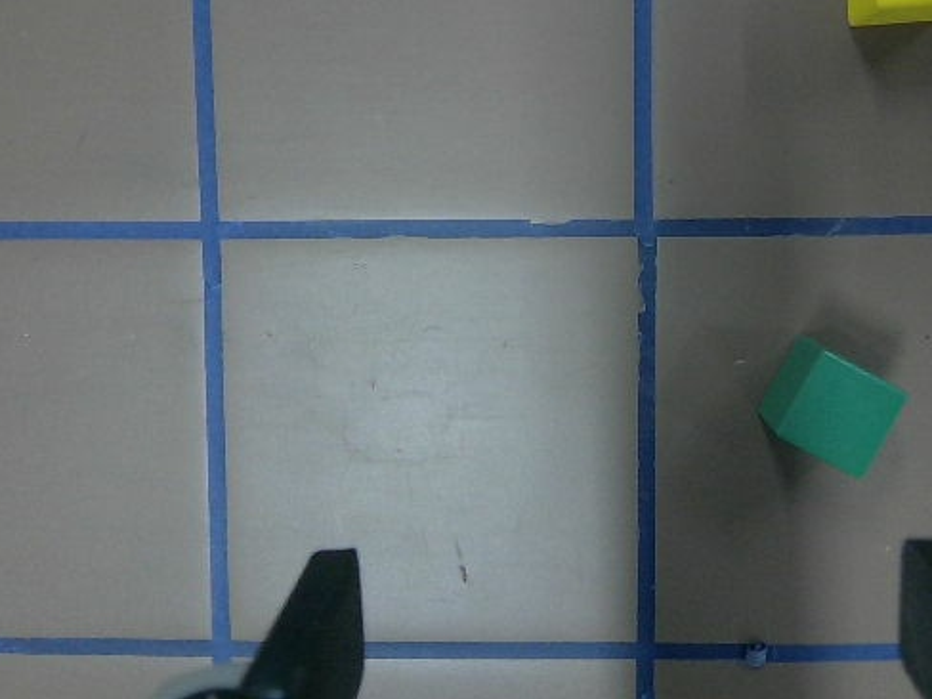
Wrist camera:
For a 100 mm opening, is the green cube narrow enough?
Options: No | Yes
Yes
